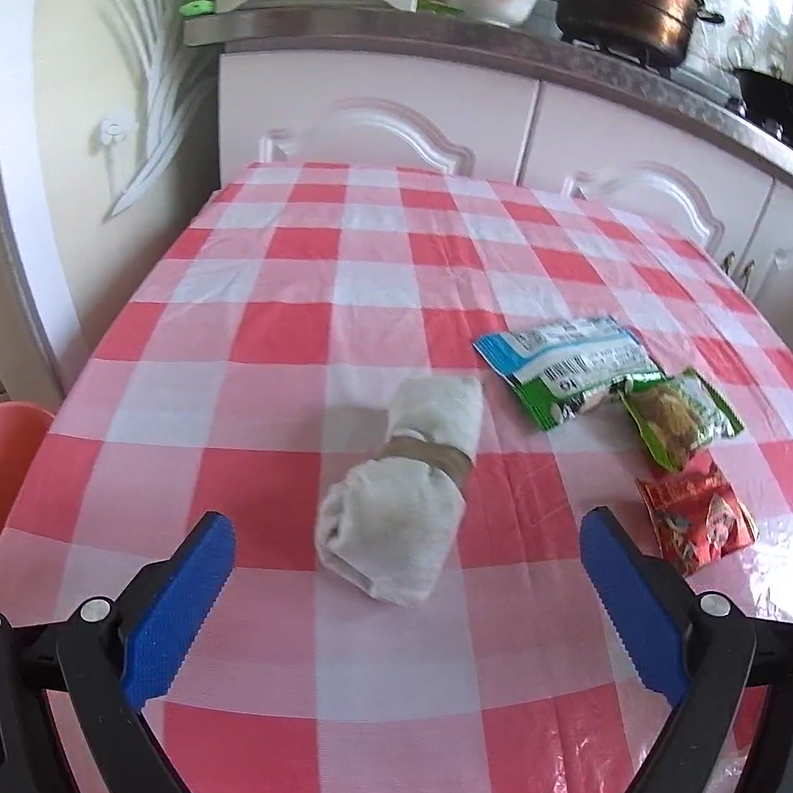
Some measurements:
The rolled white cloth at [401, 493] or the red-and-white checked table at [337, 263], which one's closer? the rolled white cloth
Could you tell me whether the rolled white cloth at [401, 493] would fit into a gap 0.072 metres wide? yes
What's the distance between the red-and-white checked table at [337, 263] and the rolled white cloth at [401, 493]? 21.4 centimetres
